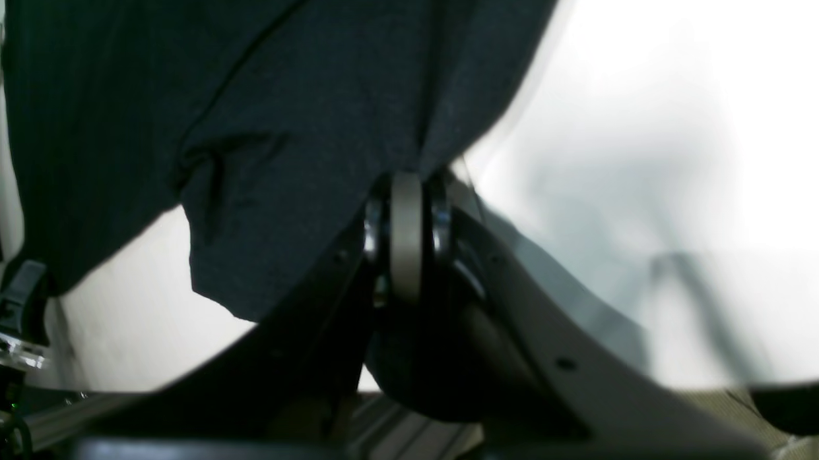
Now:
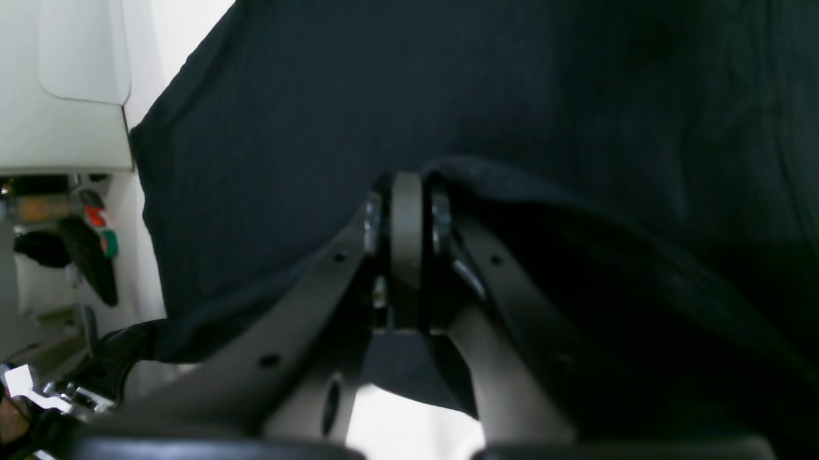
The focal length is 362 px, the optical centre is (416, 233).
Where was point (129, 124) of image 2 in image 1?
out of view
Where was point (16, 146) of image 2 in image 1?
out of view
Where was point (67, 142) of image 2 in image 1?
out of view
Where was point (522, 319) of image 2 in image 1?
on the gripper
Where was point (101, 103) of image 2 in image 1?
out of view
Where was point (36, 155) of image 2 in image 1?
out of view
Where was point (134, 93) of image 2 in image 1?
out of view
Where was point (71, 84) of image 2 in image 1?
out of view
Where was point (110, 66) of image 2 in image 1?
out of view
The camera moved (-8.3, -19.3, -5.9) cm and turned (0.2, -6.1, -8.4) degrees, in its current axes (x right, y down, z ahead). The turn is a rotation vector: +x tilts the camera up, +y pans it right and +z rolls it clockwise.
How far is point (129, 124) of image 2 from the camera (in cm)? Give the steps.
In image 1: out of view, so can't triangulate
Depth by eye ≈ 54.3 cm
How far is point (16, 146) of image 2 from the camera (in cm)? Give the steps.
In image 1: out of view, so can't triangulate
Depth by eye ≈ 46.9 cm
